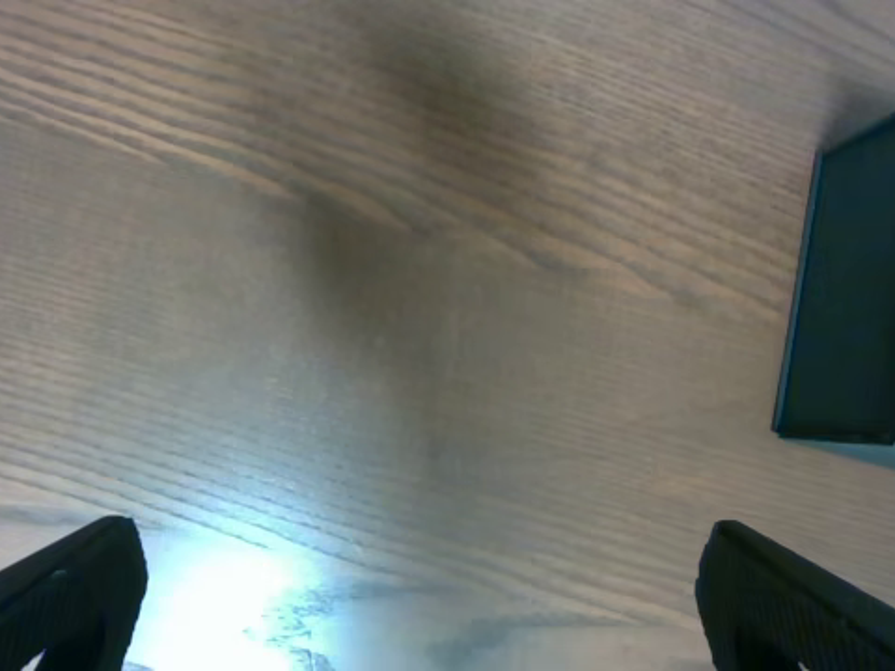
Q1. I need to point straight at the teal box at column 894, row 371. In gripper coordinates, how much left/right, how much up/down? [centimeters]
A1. right 23.2 centimeters / down 7.1 centimeters

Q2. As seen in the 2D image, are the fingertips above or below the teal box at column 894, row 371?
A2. below

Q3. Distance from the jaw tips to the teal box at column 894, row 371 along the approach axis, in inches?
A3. 7.2 inches

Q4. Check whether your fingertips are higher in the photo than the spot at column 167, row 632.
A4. yes

